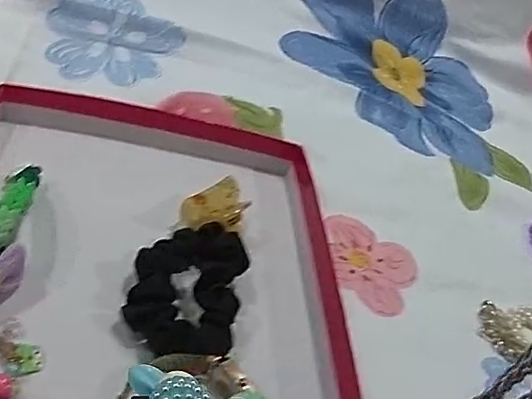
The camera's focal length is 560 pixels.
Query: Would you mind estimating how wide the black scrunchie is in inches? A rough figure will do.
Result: approximately 2 inches
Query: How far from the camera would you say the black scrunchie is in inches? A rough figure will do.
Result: approximately 11 inches
